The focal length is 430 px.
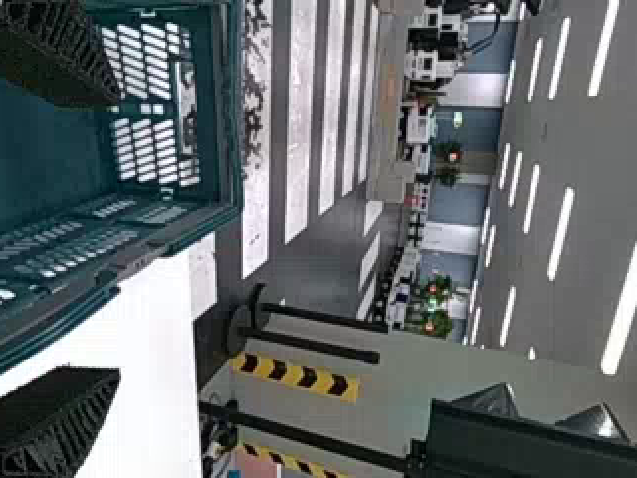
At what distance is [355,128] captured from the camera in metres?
5.242

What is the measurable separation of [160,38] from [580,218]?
592.3 centimetres

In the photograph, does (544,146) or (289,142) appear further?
(544,146)

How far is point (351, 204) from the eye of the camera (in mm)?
5636

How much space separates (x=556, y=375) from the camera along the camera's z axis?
9.073 ft

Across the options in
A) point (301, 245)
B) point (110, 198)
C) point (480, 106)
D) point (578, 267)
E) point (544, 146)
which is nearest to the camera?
point (110, 198)

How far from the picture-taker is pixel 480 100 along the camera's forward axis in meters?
13.587

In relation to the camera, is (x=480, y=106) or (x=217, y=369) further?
(x=480, y=106)

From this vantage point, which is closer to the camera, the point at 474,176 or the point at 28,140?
the point at 28,140

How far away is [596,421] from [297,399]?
1.511m

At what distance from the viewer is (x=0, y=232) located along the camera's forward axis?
33.5cm

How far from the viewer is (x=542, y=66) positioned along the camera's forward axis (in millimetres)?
8741

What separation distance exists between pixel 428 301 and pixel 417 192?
175.73 inches

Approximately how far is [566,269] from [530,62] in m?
6.581

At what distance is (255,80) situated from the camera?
8.066 feet

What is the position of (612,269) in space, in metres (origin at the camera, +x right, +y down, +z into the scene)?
(2.735, 0.289, 4.238)

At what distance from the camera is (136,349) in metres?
0.545

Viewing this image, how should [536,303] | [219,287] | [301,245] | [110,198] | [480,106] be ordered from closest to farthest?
[110,198]
[219,287]
[301,245]
[536,303]
[480,106]

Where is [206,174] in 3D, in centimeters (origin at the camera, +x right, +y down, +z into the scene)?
(-11.1, -6.4, 41.8)

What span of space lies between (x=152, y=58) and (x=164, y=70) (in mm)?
15

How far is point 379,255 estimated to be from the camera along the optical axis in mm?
9333

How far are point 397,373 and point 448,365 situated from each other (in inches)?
14.28

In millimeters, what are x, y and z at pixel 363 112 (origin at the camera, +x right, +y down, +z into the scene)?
(556, -1610, 5541)
